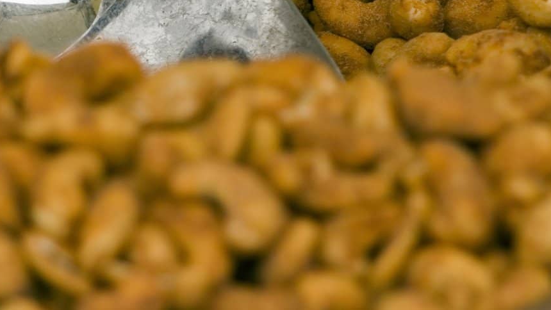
Is distance camera to the point at 373,127 smaller than 20 centimeters?
No
Is distance camera to the seasoned cashew nut at 235,200 smaller than 24 centimeters?
No
Is distance camera to the point at 11,108 smaller than 10 centimeters?
No
Is distance camera to the point at 387,139 smaller than 60 centimeters?
Yes
Is distance camera to the point at 84,212 smaller than 14 centimeters?
No
The point at 11,108 from the seasoned cashew nut at 235,200, distance?
Approximately 5.0 centimeters.
How far apart, point to point, are the point at 84,212 and the point at 373,127?
Looks like 6.0 centimeters.
